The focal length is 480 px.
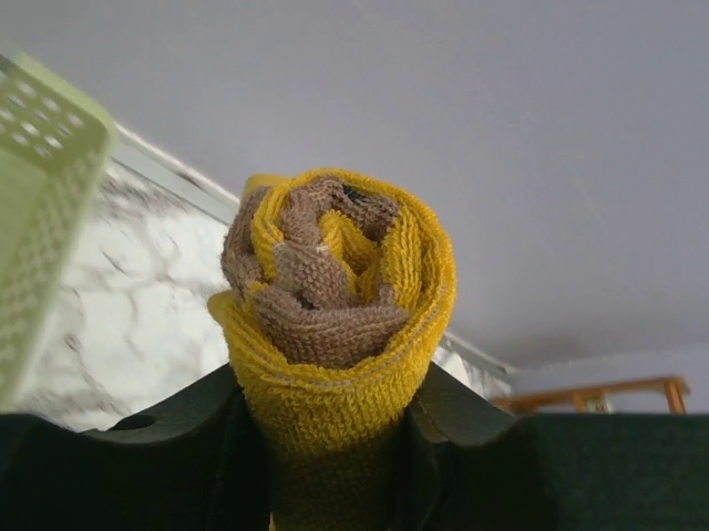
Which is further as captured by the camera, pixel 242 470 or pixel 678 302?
pixel 678 302

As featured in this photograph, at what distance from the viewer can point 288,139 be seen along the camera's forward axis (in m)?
0.425

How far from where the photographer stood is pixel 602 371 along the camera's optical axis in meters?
0.906

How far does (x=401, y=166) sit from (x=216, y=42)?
0.189 meters

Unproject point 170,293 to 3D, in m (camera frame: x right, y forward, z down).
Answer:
(-0.159, 0.414, 0.025)

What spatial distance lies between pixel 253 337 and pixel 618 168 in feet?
1.444

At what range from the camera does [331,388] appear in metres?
0.076

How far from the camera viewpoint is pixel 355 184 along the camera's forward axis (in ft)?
0.326

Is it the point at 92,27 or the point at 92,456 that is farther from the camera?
the point at 92,27

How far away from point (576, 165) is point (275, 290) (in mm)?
415

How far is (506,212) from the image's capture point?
50.1 cm

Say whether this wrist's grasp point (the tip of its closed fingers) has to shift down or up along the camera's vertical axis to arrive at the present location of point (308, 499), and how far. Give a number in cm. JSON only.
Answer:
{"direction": "down", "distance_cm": 2.4}

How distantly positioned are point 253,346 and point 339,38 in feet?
0.987

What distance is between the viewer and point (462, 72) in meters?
0.349

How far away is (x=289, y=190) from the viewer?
0.096m

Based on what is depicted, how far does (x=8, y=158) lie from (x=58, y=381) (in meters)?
0.157

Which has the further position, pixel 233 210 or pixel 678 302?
pixel 678 302

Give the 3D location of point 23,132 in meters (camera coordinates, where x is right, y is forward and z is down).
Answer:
(-0.219, 0.318, -0.088)

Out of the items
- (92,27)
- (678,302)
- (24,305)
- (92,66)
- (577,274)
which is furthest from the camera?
(678,302)

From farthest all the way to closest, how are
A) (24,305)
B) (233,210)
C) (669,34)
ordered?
(233,210), (669,34), (24,305)

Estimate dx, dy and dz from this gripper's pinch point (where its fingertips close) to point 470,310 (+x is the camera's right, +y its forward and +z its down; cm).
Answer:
(18.5, 59.0, 4.9)

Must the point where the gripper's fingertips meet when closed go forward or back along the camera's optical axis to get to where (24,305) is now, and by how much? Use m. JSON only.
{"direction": "forward", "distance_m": 0.127}

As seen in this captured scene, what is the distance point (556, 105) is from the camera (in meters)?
0.370

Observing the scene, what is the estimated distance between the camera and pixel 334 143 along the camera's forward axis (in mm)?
424

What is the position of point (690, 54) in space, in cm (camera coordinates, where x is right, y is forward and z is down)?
(22.8, 32.2, -14.3)

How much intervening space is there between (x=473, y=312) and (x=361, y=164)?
383 mm

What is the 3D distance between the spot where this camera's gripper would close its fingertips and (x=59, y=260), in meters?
0.212
